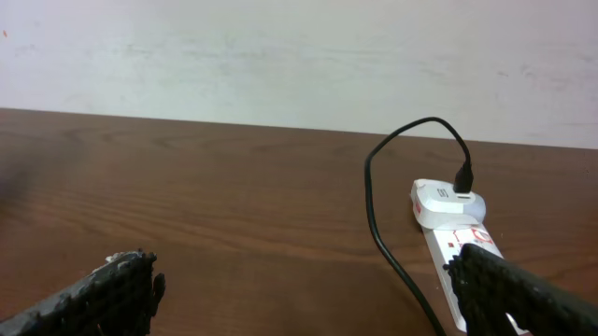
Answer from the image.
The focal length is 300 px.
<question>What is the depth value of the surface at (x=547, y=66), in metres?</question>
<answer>0.515m</answer>
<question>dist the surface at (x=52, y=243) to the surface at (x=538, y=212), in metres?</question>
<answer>0.608m</answer>
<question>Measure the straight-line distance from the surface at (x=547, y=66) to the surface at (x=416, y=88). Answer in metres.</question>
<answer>0.214m</answer>
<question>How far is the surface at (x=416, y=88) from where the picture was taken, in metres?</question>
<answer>0.564m</answer>
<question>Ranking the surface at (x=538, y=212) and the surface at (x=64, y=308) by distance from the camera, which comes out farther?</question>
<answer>The surface at (x=538, y=212)</answer>
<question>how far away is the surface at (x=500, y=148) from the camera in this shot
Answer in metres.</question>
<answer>0.557m</answer>
